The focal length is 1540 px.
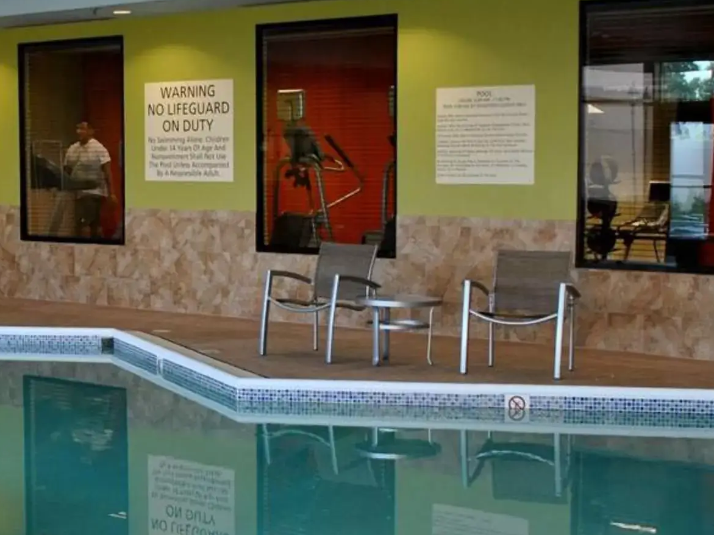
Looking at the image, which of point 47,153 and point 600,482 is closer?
point 600,482

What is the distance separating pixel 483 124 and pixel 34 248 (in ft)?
16.8

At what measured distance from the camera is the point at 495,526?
661cm

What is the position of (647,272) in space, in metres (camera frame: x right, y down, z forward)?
(1.93, 0.04, 10.43)

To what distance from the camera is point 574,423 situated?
8690mm

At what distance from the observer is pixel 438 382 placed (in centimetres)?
906

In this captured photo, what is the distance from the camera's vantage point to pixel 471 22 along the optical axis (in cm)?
1117

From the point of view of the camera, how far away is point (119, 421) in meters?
8.81

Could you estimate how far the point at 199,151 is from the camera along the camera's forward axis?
12905mm

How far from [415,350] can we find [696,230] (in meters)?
2.04

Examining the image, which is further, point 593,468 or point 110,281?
point 110,281

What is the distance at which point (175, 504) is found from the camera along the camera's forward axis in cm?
689

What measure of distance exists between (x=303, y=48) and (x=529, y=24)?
2.15m

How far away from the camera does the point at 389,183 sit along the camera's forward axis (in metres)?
11.8

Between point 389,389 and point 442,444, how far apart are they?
2.99ft

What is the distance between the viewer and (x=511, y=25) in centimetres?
1098

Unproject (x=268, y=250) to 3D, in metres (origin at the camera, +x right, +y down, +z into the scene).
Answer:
(-0.72, -0.14, 12.52)

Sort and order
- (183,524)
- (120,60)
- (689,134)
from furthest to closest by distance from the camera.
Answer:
(120,60) → (689,134) → (183,524)

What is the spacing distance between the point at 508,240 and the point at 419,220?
81 cm

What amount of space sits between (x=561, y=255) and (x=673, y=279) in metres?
0.89

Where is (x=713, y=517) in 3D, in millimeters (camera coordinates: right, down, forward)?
(1526, 1074, 6688)

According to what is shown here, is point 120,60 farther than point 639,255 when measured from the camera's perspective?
Yes

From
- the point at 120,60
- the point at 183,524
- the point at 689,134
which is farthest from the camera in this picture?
the point at 120,60
